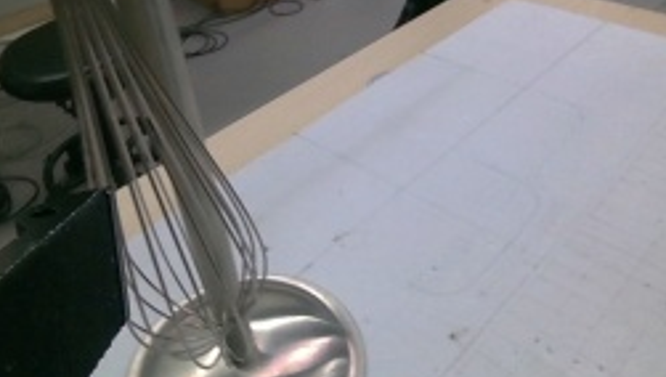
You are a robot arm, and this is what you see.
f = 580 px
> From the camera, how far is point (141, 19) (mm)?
Approx. 202 millimeters
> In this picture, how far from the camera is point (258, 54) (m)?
Approx. 2.039 meters
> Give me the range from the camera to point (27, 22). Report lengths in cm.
Approx. 235.5 centimeters
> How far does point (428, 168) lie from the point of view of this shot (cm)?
Approx. 49.9 centimeters
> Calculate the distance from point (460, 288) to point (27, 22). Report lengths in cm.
Approx. 248.4 centimeters
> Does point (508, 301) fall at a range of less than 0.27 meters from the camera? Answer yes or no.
No
